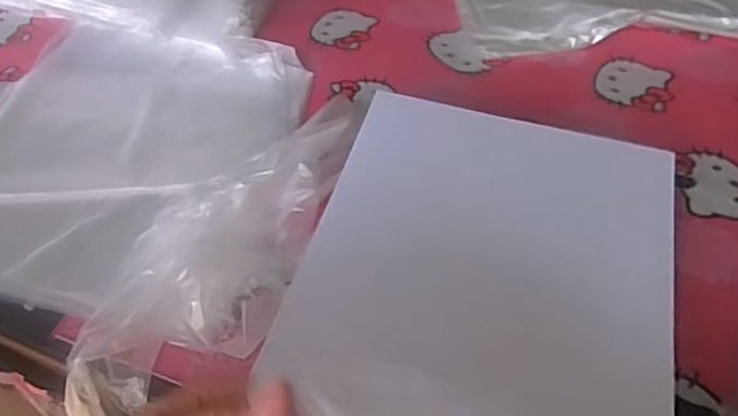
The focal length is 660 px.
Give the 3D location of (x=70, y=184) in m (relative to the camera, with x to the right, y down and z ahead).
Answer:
(-0.295, -0.022, 0.609)

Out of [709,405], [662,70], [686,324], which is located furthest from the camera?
[662,70]

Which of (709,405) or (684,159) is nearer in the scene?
(709,405)

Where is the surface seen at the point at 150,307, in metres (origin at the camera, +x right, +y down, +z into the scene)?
(-0.166, 0.075, 0.485)

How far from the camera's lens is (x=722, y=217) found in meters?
0.634

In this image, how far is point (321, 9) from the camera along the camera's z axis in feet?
2.775

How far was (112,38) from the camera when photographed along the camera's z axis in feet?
2.525

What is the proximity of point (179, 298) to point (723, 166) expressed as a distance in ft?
1.669

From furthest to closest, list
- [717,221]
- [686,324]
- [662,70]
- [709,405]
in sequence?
[662,70], [717,221], [686,324], [709,405]

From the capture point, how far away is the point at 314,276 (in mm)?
504

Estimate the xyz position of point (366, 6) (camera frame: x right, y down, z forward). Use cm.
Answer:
(-0.5, -26.7, 85.6)

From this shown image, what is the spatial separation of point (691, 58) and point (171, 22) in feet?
1.897

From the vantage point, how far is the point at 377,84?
741mm

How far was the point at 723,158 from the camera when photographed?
26.66 inches

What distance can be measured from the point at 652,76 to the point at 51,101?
0.663 meters

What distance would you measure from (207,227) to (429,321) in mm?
188

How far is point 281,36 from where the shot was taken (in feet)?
2.577

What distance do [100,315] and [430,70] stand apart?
451mm

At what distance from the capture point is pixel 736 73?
76.8cm

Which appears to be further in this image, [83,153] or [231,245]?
[83,153]

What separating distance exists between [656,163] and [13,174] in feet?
1.921

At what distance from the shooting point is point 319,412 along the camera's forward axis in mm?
277

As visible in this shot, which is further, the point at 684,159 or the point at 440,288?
the point at 684,159
